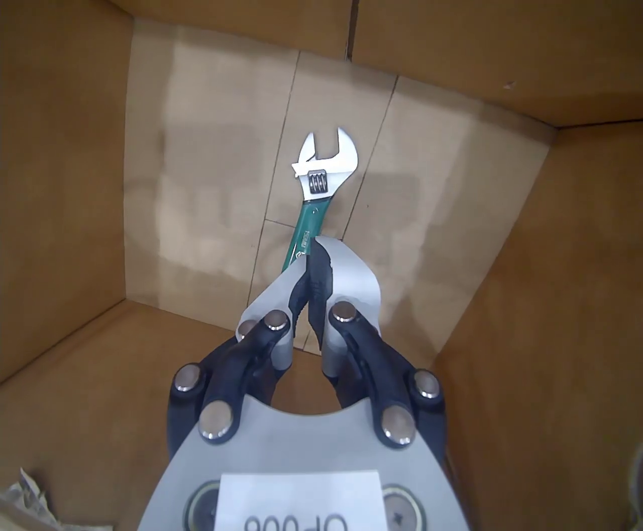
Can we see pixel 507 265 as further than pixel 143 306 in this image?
No

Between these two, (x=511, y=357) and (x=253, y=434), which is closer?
(x=253, y=434)

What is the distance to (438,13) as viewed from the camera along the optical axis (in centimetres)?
8.2

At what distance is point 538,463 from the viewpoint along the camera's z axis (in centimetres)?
10.1

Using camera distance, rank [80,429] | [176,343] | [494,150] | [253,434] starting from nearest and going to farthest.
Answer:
[253,434]
[80,429]
[494,150]
[176,343]

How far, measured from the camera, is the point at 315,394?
0.594ft

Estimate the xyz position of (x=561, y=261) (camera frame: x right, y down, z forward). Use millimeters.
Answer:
(137, 3, 121)

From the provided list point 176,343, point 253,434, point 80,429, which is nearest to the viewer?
point 253,434

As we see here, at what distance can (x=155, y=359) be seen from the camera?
0.561 feet

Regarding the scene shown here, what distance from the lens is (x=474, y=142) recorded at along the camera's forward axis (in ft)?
0.492

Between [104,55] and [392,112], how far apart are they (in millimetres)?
185

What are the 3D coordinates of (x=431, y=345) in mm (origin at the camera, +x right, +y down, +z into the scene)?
(103, 78, 204)

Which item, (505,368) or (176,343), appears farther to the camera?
(176,343)

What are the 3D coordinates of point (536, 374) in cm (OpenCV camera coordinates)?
(12.1, 6.4, 11.9)

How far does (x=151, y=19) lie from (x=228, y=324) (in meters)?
0.231

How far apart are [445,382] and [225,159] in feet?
0.802

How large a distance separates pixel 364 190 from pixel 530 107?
10.7 centimetres

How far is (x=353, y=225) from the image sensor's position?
0.582 ft

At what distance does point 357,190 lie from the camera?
0.555 feet

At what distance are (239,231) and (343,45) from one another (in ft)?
0.447

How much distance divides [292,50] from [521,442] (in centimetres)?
26.1

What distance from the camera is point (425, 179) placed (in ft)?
0.530

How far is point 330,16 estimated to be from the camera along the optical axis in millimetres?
104
